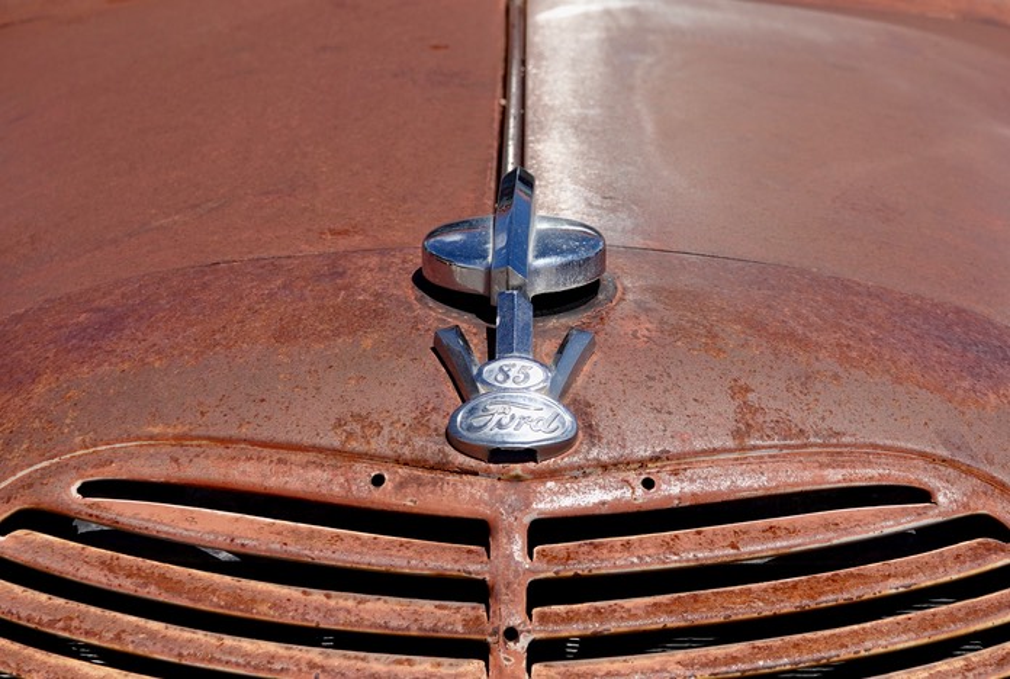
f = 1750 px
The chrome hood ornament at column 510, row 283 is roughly 9 cm across.
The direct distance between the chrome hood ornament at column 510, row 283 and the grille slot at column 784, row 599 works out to 26 cm.
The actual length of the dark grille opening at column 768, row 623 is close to 28 cm.
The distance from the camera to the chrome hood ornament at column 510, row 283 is 109 cm.
